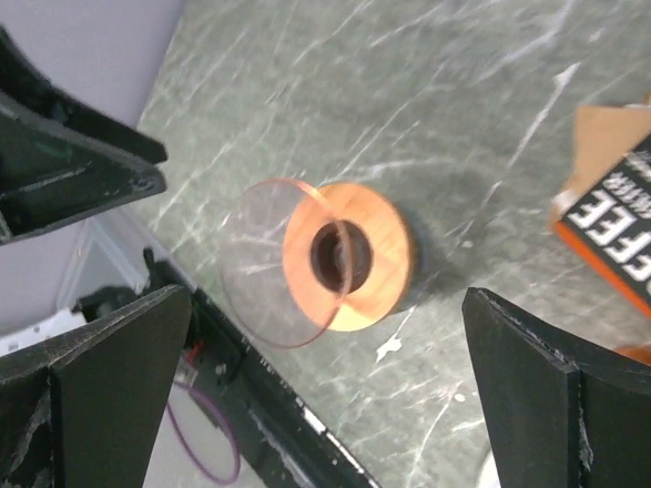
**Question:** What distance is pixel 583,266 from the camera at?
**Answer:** 15.1 inches, roughly.

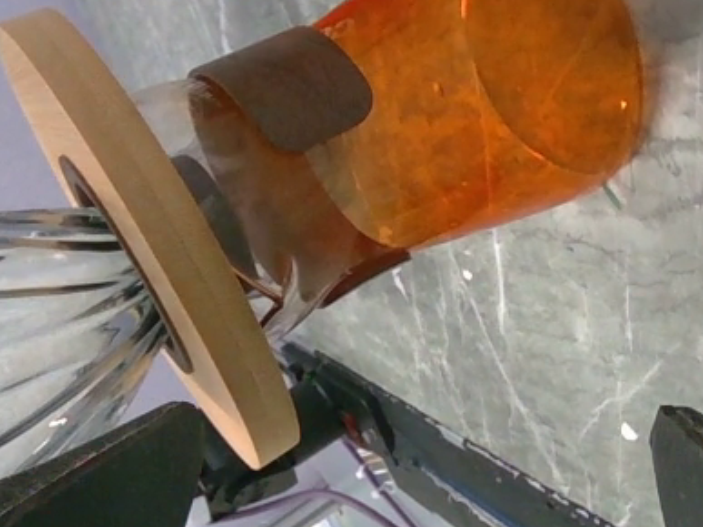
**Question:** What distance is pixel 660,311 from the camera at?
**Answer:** 10.2 inches, roughly.

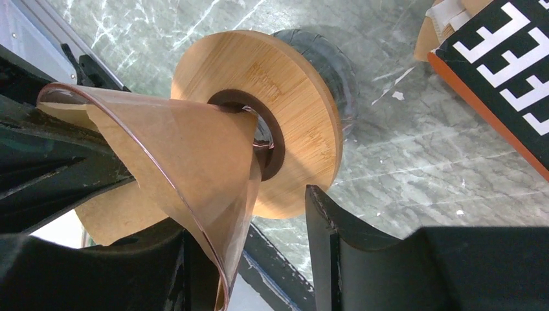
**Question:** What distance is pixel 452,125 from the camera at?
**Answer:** 8.1 inches, roughly.

